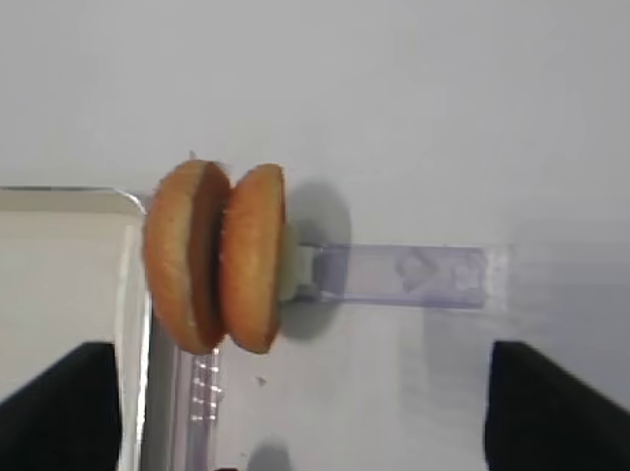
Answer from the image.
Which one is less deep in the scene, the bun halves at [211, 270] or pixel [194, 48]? The bun halves at [211, 270]
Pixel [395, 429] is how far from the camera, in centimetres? 36.2 cm
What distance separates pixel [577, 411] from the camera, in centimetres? 9.2 cm
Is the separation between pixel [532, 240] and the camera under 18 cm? No
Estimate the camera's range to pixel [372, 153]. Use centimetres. 38.6 cm
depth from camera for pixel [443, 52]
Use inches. 15.3 in
